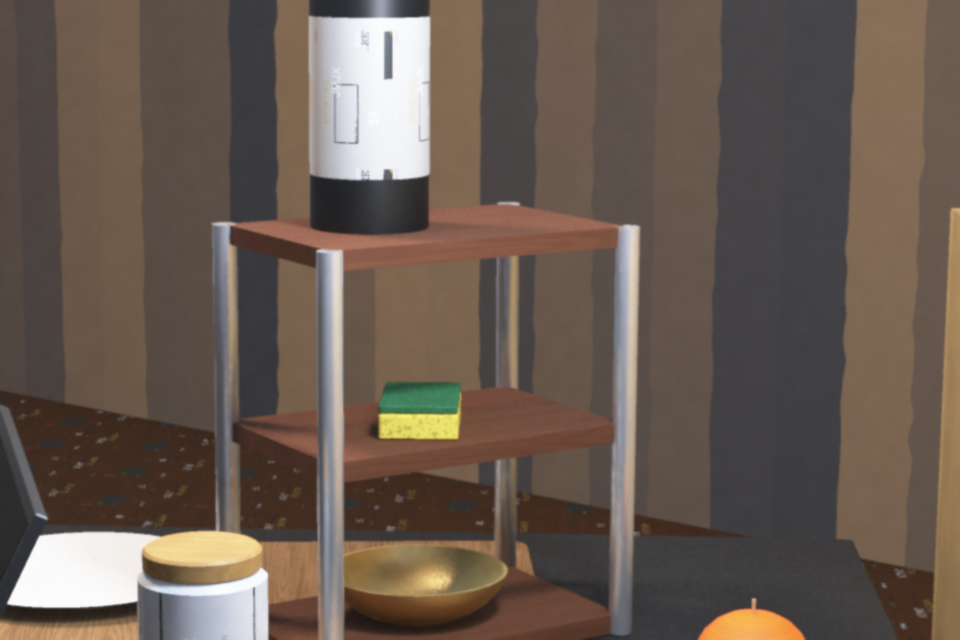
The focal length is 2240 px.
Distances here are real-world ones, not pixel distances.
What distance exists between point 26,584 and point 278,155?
10.535 ft

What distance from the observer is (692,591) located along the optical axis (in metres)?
1.836

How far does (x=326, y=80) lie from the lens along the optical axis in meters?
1.607

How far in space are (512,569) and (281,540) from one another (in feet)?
0.808

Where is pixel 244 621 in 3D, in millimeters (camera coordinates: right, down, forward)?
(-151, 194, 1436)

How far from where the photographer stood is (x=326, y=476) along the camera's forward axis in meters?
1.553

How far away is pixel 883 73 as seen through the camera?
13.292ft

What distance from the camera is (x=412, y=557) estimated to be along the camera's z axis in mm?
1774

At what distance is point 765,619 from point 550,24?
3069 millimetres

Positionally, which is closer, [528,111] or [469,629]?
[469,629]

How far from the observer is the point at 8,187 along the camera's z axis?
5.543 m

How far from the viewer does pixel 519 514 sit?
14.792 ft

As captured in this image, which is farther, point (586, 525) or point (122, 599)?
point (586, 525)

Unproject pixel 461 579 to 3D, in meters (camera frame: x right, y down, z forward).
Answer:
(-0.015, 0.204, 1.755)

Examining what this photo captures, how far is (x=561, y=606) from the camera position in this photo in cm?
173.9
